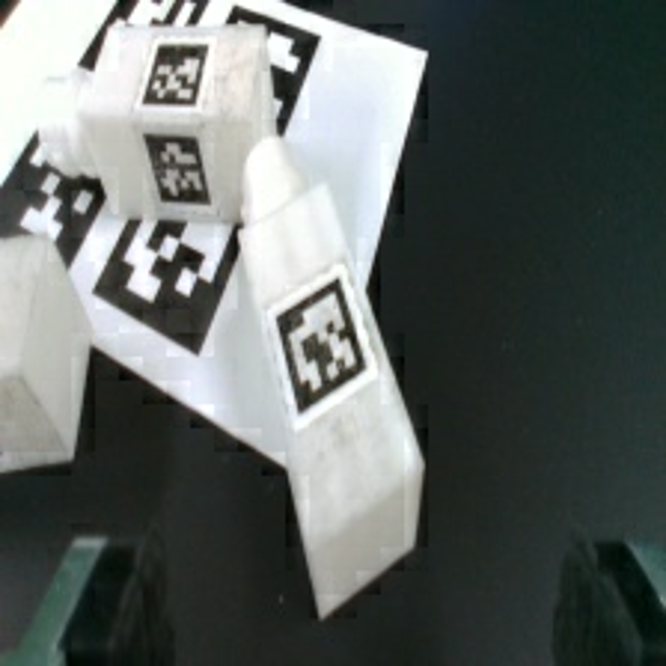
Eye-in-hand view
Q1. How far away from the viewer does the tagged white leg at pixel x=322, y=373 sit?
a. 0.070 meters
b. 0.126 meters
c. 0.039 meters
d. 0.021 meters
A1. b

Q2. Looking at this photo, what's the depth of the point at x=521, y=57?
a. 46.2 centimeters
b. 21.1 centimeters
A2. b

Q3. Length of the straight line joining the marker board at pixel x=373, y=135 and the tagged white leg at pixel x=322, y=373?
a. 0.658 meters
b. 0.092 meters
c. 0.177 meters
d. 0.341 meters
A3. b

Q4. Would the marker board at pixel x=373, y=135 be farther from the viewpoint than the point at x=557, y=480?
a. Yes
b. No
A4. a

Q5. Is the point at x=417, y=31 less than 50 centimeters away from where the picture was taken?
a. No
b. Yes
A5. b

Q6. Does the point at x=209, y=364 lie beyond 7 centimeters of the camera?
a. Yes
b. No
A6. a

